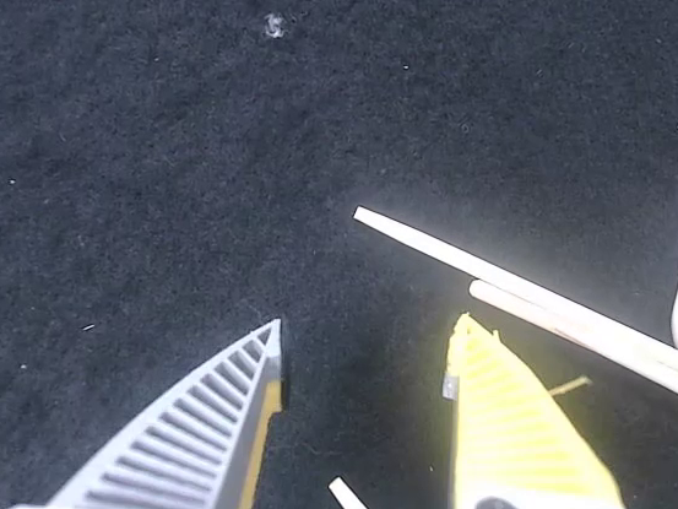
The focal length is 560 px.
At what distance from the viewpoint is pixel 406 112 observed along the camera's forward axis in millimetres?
196

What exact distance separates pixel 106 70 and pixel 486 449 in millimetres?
168

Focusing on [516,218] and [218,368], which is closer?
[218,368]

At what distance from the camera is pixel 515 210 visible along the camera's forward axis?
188 millimetres

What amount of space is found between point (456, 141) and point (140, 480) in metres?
0.149

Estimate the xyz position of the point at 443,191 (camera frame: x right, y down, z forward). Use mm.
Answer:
(35, -21, 188)

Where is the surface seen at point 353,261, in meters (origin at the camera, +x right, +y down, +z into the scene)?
(0.005, 0.002, 0.177)

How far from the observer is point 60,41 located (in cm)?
19.0

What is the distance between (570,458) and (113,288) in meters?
0.132

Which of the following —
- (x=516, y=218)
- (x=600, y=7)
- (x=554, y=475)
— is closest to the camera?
(x=554, y=475)

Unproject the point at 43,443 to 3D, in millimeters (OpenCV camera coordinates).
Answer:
(-80, 51, 153)

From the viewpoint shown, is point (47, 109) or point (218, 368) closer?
point (218, 368)

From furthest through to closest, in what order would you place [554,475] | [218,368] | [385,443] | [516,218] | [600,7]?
[600,7], [516,218], [385,443], [218,368], [554,475]

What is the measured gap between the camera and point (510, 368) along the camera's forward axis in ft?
0.375

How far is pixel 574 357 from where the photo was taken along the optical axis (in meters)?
0.173

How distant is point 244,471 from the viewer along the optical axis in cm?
9.8

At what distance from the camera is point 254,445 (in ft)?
0.348

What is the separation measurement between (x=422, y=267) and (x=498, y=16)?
0.106 meters

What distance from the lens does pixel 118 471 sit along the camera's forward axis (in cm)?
8.7

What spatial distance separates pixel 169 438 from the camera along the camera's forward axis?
0.310 feet

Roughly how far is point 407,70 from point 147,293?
11.8cm

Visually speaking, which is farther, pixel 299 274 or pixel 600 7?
pixel 600 7
